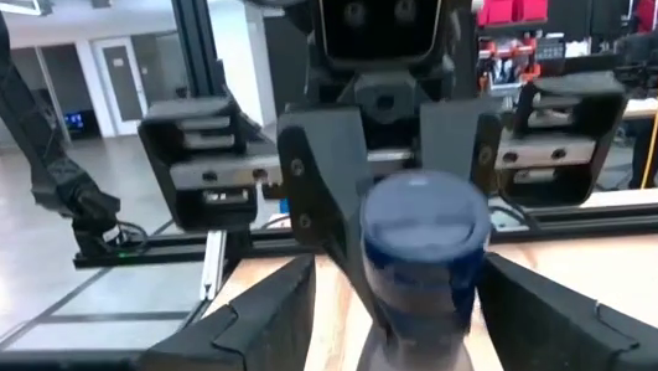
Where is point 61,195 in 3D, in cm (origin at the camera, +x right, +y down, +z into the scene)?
(-39.5, 1.5, 61.7)

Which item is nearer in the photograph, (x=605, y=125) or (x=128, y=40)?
(x=605, y=125)

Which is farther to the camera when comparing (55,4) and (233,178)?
(55,4)

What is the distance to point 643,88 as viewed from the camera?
6.958ft

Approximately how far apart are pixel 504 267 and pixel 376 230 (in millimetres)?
33

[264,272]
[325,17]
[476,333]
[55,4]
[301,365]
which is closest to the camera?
[301,365]

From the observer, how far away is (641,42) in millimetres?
2182

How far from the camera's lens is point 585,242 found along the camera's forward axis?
544mm

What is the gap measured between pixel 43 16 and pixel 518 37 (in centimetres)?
532.9

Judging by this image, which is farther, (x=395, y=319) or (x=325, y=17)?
(x=325, y=17)

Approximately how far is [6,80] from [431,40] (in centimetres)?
60.2

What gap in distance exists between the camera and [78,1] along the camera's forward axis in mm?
4897

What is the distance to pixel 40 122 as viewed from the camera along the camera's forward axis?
1.908 feet

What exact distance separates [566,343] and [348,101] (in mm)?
117

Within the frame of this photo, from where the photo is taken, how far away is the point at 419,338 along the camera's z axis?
95mm

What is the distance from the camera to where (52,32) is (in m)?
5.00

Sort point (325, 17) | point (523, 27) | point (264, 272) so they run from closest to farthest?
point (325, 17), point (264, 272), point (523, 27)

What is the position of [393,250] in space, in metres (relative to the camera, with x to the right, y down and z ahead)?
(0.013, 0.013, 0.081)

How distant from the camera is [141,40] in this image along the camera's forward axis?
5.02 metres

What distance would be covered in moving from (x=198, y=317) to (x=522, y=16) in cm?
211.0

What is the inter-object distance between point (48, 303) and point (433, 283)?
2.79 metres

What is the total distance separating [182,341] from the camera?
6.1cm

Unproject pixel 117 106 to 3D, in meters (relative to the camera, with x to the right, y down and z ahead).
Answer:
(-2.615, -0.978, 5.165)
